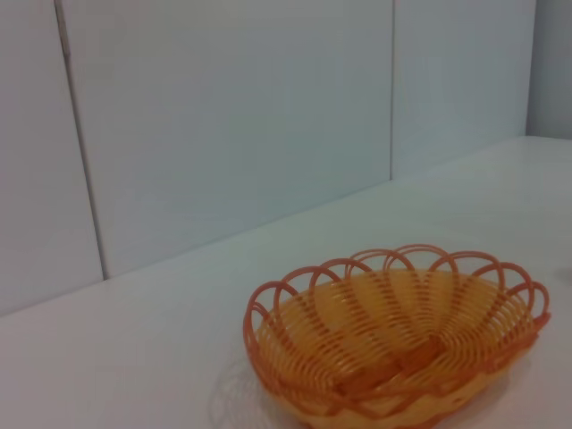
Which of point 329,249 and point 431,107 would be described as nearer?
point 329,249

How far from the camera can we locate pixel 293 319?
308mm

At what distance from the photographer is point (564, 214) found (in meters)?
0.544

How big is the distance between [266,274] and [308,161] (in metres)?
0.176

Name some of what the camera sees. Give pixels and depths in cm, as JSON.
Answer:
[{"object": "basket", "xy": [393, 332], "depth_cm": 33.1}, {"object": "pale panelled wall", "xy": [223, 116], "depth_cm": 49.6}]

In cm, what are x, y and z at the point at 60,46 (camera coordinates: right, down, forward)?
(-15.5, -12.1, 38.9)

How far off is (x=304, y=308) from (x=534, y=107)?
0.763 m

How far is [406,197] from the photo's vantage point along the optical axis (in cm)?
62.6

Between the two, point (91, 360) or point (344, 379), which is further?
point (91, 360)

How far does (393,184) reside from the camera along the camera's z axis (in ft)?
2.231

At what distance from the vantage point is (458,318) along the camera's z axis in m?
0.337

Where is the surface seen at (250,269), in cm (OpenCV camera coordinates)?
(-2.5, 4.5, 46.7)

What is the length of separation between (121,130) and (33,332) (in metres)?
0.165

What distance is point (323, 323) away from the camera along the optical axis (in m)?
0.321

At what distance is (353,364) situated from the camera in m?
0.308

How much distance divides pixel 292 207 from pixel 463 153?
13.41 inches

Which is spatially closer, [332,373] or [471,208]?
[332,373]

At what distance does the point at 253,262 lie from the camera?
0.479 m
